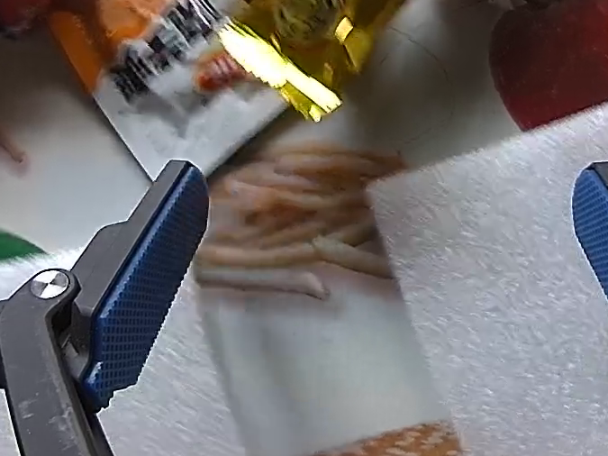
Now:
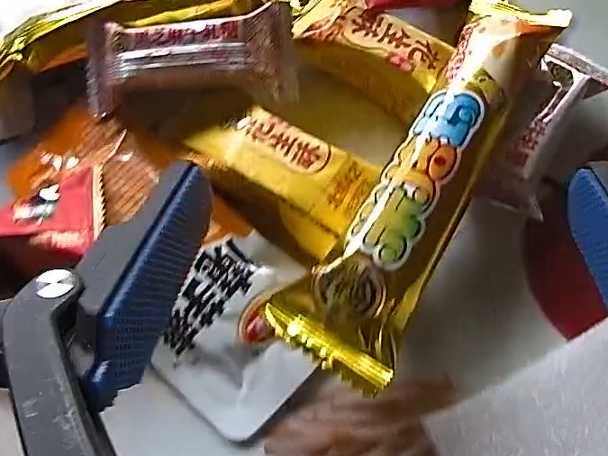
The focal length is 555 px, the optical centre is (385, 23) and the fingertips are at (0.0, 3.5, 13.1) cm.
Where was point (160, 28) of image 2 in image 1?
out of view
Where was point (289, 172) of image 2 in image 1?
out of view
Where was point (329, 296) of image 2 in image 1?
[287, 16]
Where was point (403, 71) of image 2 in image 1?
out of view
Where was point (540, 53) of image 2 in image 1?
out of view
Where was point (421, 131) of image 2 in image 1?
out of view
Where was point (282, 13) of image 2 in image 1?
out of view
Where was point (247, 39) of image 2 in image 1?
out of view
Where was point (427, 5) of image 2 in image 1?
out of view
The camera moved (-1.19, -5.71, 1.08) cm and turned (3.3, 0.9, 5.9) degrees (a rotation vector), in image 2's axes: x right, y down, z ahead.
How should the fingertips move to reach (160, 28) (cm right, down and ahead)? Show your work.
Match in image 1: out of view, so can't triangulate
Depth by eye: about 17.3 cm
Right of the camera: about -7.4 cm
Down from the camera: about 0.2 cm
From the fingertips = (right, down, depth) - fingertips = (-7.4, 0.2, 17.3) - (0.0, 3.5, 13.1) = (-7.4, -3.3, 4.2) cm
Between the fingers? no
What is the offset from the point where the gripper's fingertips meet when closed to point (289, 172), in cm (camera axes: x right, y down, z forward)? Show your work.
Match in image 1: out of view, so can't triangulate
Depth by eye: about 15.3 cm
Right of the camera: about -2.7 cm
Down from the camera: about 4.3 cm
From the fingertips = (right, down, depth) - fingertips = (-2.7, 4.3, 15.3) - (0.0, 3.5, 13.1) = (-2.7, 0.8, 2.2) cm
Between the fingers? no
